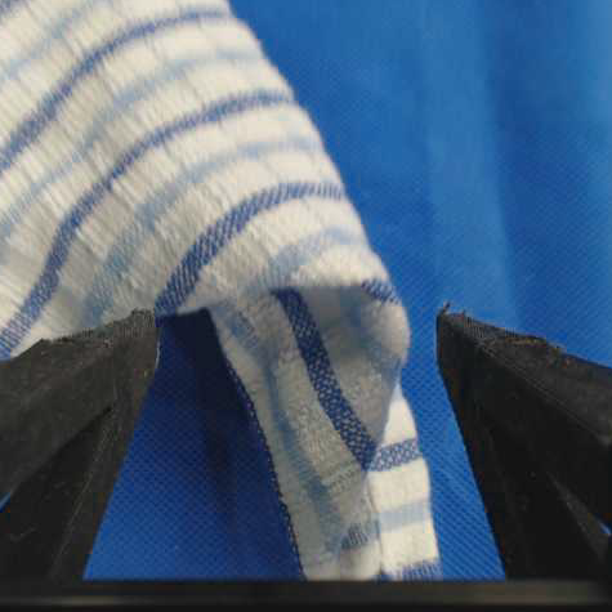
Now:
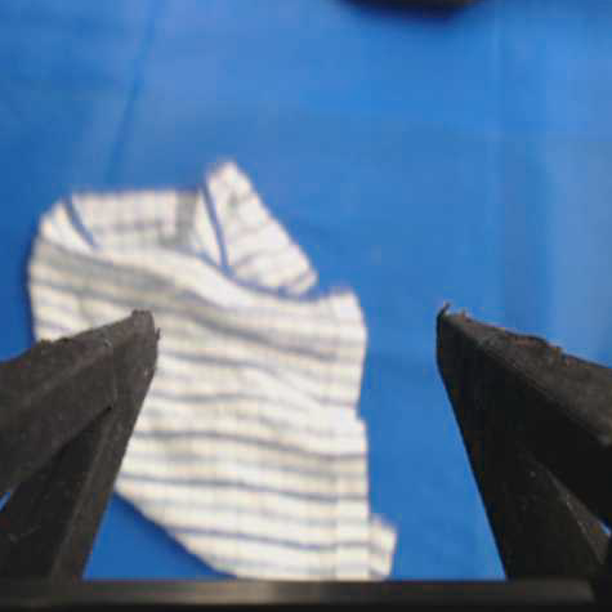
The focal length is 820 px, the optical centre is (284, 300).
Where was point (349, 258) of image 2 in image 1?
out of view
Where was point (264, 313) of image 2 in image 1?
out of view
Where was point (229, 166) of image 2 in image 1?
out of view
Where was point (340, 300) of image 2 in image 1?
out of view
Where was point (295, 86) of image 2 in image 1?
out of view
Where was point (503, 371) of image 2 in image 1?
on the gripper
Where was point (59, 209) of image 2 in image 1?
out of view
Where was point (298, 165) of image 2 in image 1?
out of view
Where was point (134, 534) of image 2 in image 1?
out of view
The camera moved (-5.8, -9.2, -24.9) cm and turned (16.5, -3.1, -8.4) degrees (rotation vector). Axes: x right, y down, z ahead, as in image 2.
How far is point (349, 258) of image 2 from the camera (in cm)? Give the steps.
In image 1: out of view, so can't triangulate
Depth by eye ≈ 54.6 cm
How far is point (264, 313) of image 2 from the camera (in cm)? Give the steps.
In image 1: out of view, so can't triangulate
Depth by eye ≈ 51.2 cm
